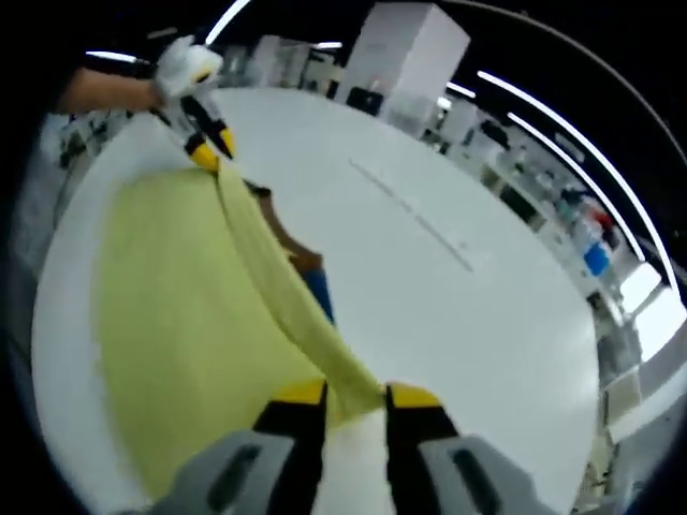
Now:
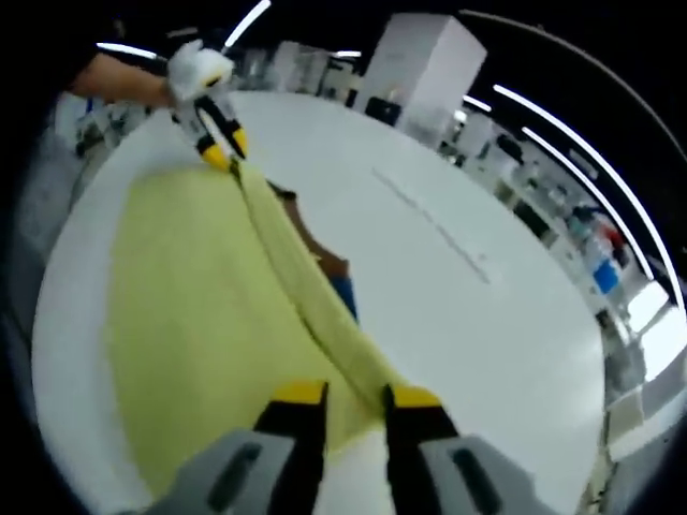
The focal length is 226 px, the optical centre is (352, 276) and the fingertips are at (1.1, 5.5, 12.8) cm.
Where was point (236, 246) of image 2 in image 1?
[215, 247]
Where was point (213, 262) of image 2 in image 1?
[194, 265]
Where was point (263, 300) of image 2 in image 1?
[240, 299]
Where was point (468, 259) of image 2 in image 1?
[450, 247]
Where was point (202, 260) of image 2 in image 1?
[184, 263]
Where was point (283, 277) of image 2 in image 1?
[257, 277]
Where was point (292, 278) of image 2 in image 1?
[265, 277]
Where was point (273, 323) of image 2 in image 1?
[249, 321]
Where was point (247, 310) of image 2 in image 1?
[226, 309]
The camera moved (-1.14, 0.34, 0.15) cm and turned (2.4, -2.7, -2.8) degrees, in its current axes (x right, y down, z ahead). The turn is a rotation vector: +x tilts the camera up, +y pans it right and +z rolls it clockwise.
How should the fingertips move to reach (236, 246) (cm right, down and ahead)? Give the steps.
In image 1: (215, 247)
Lens distortion: too large to triangulate
Estimated depth ~ 17.6 cm
Right of the camera ~ -10.0 cm
Down from the camera ~ -2.6 cm
Offset = (right, down, depth) - fingertips = (-10.0, -2.6, 17.6) - (1.1, 5.5, 12.8) = (-11.1, -8.1, 4.8) cm
Would the fingertips close on that exact spot? no
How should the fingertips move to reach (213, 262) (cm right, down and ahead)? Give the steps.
In image 1: (194, 265)
Lens distortion: too large to triangulate
Estimated depth ~ 15.9 cm
Right of the camera ~ -11.4 cm
Down from the camera ~ -1.1 cm
Offset = (right, down, depth) - fingertips = (-11.4, -1.1, 15.9) - (1.1, 5.5, 12.8) = (-12.5, -6.6, 3.1) cm
Would the fingertips close on that exact spot? no
